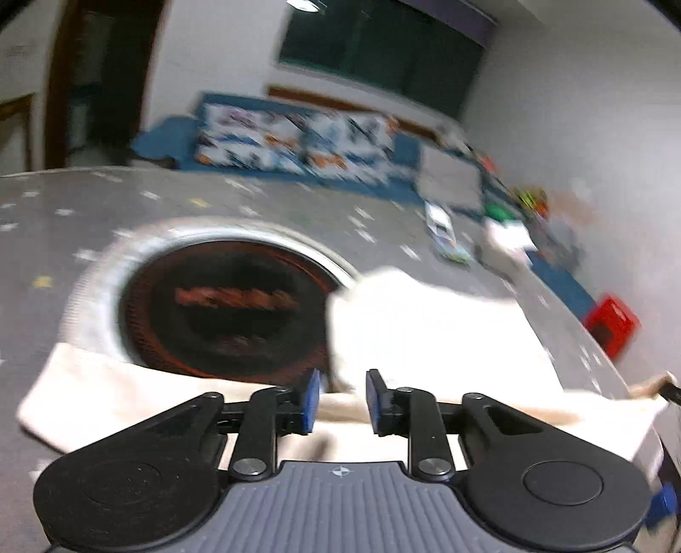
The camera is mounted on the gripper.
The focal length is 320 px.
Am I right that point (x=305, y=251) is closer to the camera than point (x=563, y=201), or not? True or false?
true
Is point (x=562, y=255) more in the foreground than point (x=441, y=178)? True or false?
true
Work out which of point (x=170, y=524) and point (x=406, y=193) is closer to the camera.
point (x=170, y=524)
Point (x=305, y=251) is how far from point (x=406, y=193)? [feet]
about 5.9 ft
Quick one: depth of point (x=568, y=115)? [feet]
about 5.6 ft
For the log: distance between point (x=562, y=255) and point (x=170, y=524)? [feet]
about 7.4 ft
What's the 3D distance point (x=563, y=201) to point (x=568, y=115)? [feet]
about 2.5 ft
